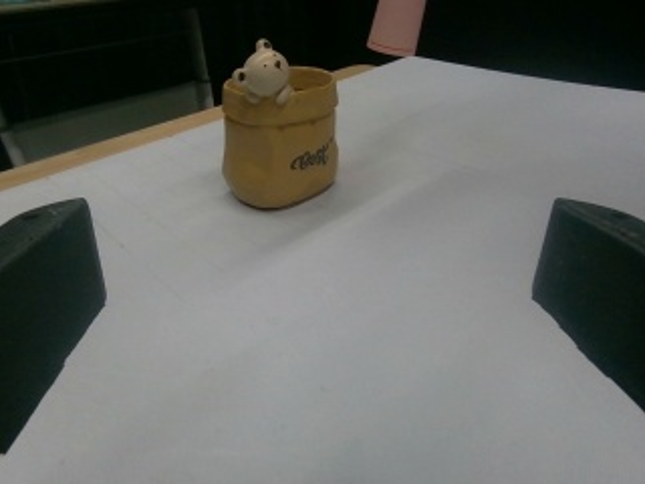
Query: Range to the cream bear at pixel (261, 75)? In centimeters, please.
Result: The cream bear at pixel (261, 75) appears at a camera distance of 25 cm.
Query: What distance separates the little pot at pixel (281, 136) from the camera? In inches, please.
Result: The little pot at pixel (281, 136) is at a depth of 11 in.
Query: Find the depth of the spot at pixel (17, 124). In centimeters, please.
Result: Along the camera's viewing axis, the spot at pixel (17, 124) is 145 cm out.
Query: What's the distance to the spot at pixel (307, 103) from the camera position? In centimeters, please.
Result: The spot at pixel (307, 103) is at a depth of 27 cm.
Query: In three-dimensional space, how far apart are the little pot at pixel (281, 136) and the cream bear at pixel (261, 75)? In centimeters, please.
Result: Measured in 3D, the distance from the little pot at pixel (281, 136) to the cream bear at pixel (261, 75) is 4 cm.
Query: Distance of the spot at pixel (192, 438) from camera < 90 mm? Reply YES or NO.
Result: NO.
